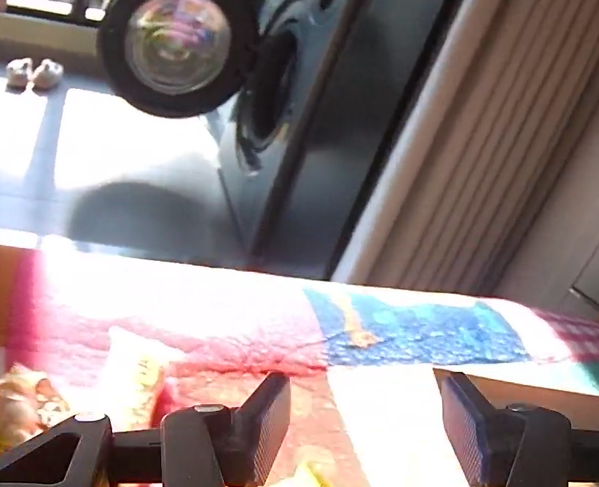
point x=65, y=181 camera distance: 1.49 m
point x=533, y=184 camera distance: 0.91 m
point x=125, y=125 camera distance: 1.91 m
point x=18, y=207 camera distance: 1.32 m
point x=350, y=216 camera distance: 1.01 m
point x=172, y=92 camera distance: 1.66 m
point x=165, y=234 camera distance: 1.46 m
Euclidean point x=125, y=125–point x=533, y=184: 1.50 m
